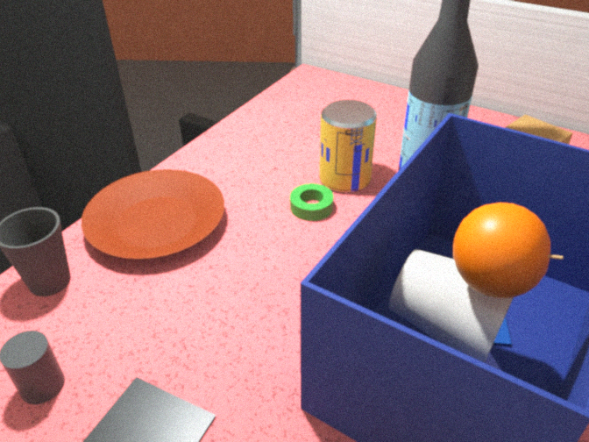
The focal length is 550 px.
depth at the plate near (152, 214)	73.6 cm
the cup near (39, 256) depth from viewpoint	58.4 cm
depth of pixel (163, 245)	68.9 cm
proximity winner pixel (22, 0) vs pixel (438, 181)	pixel (438, 181)
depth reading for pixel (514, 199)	61.1 cm
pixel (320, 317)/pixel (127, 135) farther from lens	pixel (127, 135)
